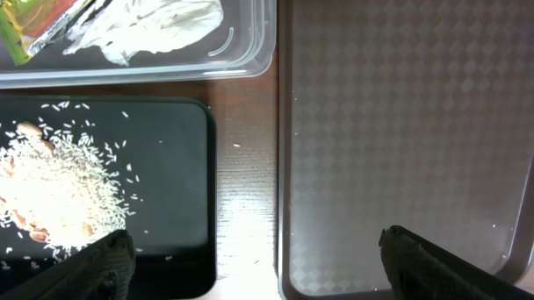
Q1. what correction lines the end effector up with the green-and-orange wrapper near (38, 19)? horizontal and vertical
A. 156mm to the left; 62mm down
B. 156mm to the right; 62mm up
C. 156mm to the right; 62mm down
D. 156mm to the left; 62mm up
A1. D.

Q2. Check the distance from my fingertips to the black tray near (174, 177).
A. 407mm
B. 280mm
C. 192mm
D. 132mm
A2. C.

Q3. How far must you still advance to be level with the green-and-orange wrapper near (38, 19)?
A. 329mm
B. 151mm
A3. B.

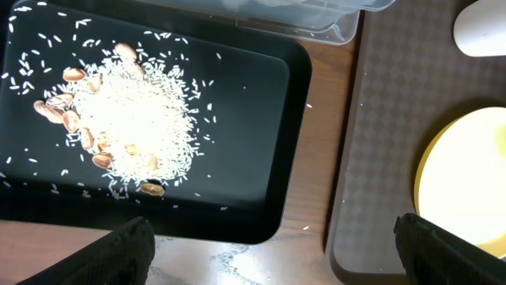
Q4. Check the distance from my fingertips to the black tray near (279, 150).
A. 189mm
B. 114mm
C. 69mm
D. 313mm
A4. A.

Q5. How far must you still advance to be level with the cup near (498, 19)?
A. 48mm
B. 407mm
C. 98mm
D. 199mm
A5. D.

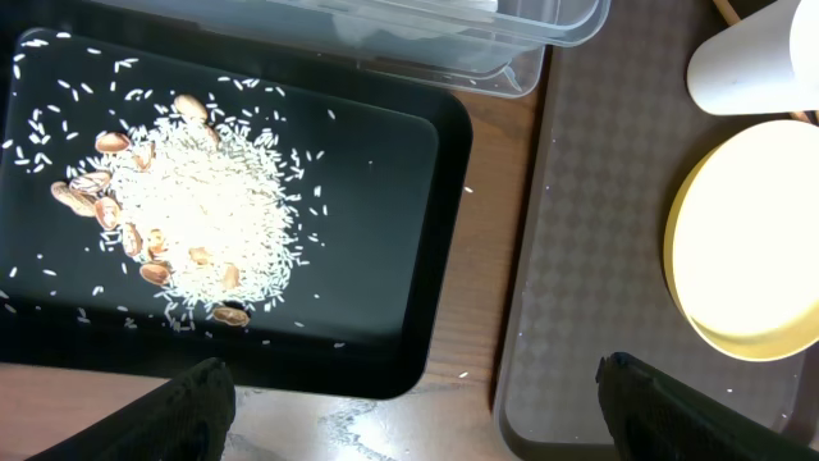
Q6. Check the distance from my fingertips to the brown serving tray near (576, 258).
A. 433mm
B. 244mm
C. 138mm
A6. B.

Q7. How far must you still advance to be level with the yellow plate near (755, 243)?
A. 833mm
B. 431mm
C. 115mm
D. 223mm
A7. D.

